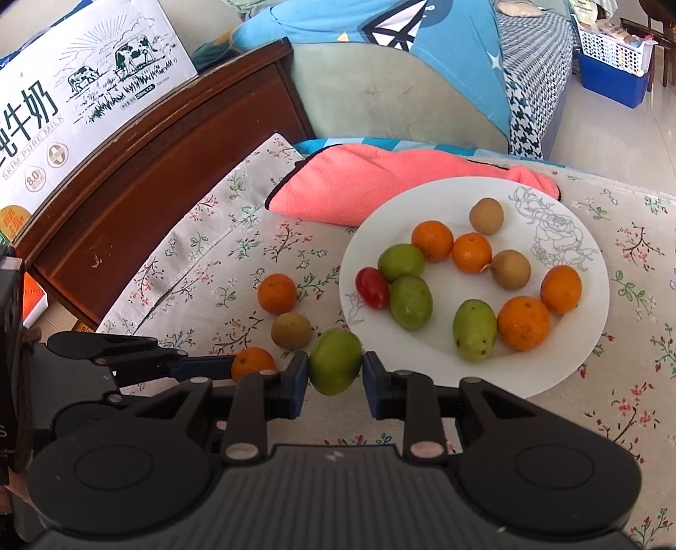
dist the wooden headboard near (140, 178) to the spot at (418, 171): 31.9 cm
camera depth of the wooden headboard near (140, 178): 31.3 cm
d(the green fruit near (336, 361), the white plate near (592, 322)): 16.6 cm
